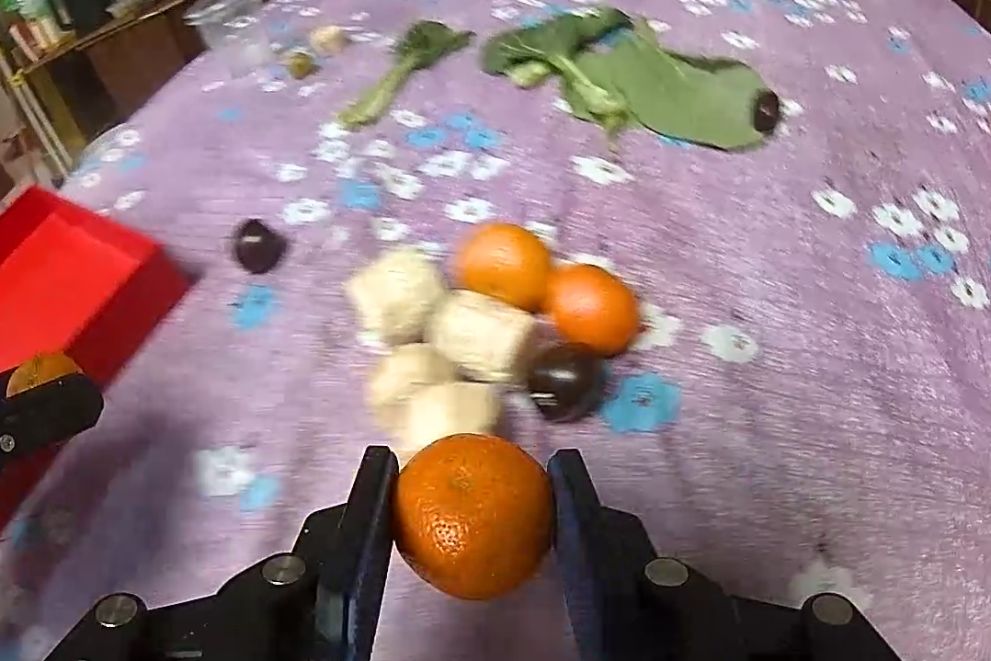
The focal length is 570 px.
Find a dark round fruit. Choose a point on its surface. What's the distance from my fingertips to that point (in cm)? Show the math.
Where the fingertips would meet: at (471, 471), depth ≈ 12.9 cm
Dark round fruit: at (564, 377), depth ≈ 17.1 cm
Forward = object depth − fingertip depth = 17.1 − 12.9 = 4.2 cm
Right of the fingertips ≈ 2.9 cm
Down from the fingertips ≈ -1.8 cm
Distance = √(forward² + right² + down²) = √(4.2² + 2.9² + (-1.8)²) = 5.4 cm
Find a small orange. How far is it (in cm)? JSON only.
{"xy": [472, 501], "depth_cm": 10.1}
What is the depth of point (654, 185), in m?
0.253
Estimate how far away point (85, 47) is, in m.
1.312
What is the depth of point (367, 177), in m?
0.306
